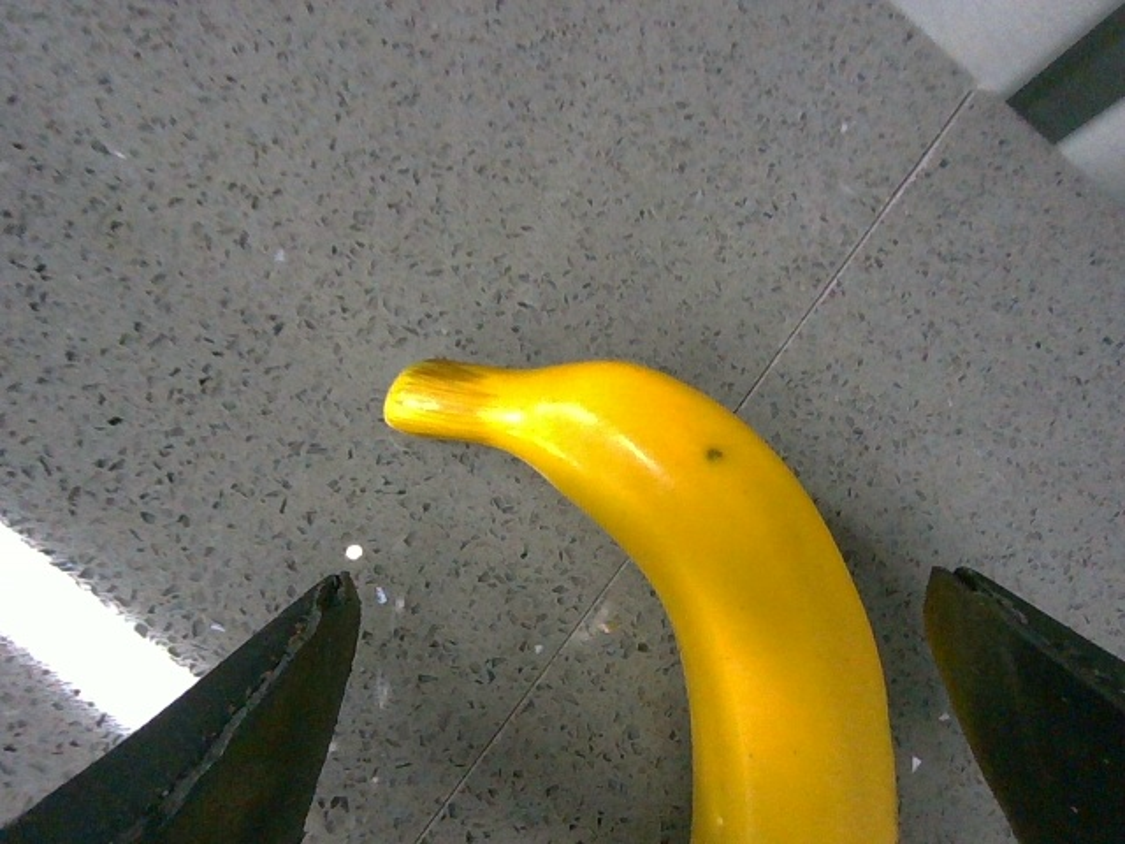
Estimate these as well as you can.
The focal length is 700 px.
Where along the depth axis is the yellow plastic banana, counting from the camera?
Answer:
I'd estimate 129 mm.
